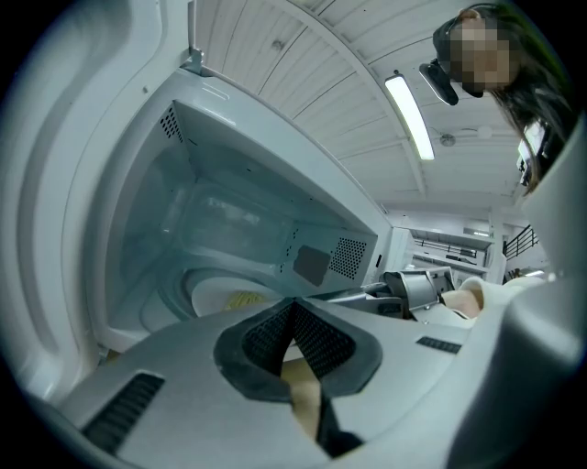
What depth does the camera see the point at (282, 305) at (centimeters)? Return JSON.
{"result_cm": 9.1}
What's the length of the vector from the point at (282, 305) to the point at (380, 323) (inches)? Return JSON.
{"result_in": 2.5}
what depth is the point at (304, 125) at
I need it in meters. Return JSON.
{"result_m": 2.285}
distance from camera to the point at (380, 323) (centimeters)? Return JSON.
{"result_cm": 6.1}
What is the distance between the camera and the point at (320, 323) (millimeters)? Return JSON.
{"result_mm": 73}
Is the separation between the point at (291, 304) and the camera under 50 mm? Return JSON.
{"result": false}
